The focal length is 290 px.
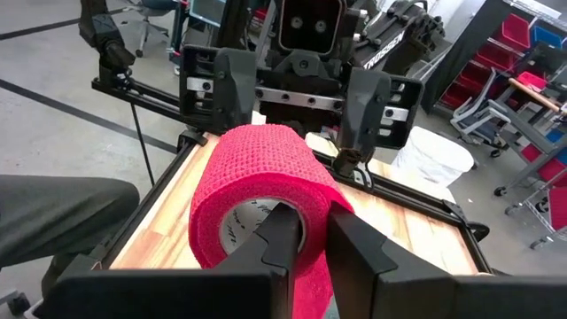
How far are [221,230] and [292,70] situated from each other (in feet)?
0.537

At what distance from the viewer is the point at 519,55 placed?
3.619m

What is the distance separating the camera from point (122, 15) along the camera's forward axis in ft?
9.735

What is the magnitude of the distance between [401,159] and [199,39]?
190.1 cm

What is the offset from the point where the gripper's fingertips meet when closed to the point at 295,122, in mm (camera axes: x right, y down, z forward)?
(-2, -51, 128)

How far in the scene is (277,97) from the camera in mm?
219

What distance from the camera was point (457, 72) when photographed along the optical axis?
3.873 m

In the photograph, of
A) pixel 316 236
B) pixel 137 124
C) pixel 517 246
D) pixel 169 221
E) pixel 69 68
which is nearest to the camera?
pixel 316 236

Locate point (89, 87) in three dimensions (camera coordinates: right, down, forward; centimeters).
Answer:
(-139.8, -53.0, 202.2)

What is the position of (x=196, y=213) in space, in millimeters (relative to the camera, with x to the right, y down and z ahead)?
(-26, 15, 84)

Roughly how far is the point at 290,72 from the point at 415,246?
0.583 m

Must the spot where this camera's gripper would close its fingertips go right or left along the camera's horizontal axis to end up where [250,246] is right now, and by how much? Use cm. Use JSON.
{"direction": "left", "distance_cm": 1.9}

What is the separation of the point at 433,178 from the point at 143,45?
270.5 centimetres

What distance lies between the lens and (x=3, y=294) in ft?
3.137

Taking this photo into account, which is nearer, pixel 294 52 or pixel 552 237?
pixel 294 52

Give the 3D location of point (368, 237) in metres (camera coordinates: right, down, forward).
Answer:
(0.021, 0.019, 0.073)

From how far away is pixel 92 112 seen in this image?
1.857 m

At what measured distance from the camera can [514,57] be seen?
364.6cm

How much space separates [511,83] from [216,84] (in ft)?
13.816

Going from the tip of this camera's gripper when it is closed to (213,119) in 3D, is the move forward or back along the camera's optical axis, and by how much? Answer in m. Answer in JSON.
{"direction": "forward", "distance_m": 0.102}

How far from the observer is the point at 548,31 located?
12.179 ft

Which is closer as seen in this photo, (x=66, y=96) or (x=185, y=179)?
(x=185, y=179)

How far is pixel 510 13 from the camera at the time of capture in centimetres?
358.7

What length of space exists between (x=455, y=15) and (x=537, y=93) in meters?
1.723

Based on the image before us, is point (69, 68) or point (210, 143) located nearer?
point (210, 143)

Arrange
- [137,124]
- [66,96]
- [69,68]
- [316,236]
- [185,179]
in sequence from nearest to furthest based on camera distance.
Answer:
[316,236] < [185,179] < [137,124] < [66,96] < [69,68]

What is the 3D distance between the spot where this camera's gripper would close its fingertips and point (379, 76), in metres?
0.129
